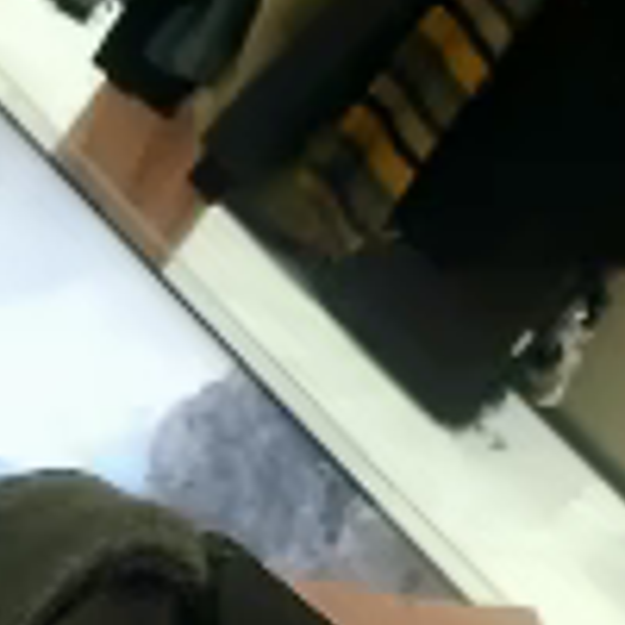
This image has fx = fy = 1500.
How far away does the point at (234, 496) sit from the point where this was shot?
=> 3.5 feet.
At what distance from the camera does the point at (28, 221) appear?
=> 3.9 feet.
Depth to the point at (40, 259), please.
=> 3.8 feet.
